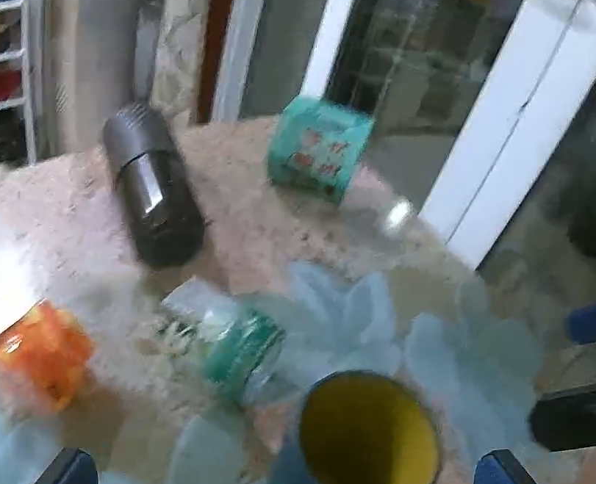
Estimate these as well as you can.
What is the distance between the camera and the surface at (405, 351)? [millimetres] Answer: 388 millimetres
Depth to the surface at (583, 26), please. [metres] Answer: 0.570 metres
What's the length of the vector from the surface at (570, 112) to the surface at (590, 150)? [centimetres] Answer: 54.1 centimetres
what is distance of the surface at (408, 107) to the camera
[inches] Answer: 96.5 inches
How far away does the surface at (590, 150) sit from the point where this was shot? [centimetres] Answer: 104.3 centimetres
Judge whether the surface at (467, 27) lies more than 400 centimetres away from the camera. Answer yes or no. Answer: no
